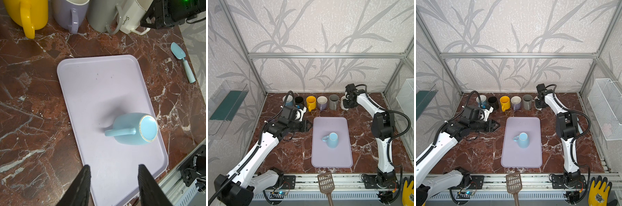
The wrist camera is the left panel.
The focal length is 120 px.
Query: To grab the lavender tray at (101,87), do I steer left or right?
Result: left
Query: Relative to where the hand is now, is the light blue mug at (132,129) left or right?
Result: right
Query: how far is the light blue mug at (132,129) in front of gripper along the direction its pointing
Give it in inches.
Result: around 5.8 inches
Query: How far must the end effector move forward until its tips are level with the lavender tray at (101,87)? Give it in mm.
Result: around 270 millimetres
